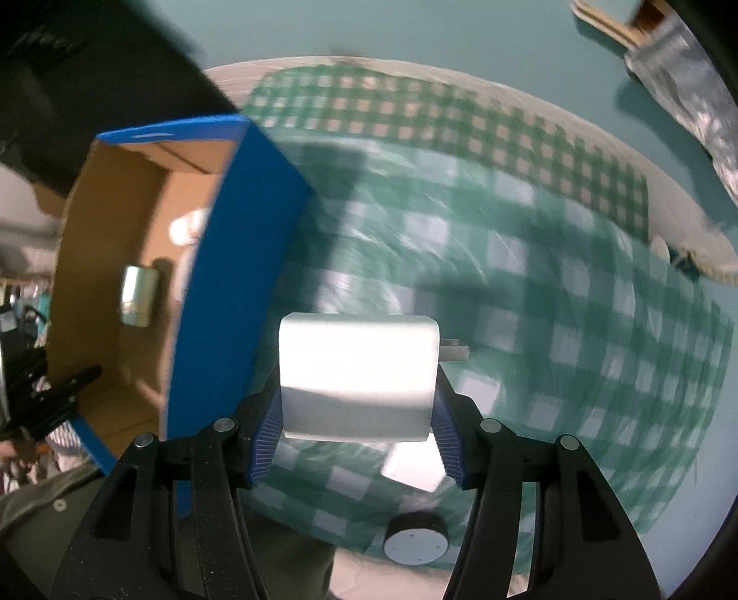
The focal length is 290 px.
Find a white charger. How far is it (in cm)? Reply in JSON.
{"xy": [357, 374], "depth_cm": 9.8}
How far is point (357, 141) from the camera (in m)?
0.222
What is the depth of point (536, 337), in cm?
19.3
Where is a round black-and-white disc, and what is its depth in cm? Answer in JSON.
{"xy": [415, 540], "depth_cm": 17.4}
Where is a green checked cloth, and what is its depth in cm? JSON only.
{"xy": [530, 286], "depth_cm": 19.5}
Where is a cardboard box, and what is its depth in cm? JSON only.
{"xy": [221, 277], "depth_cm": 15.6}
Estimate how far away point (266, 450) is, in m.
0.077
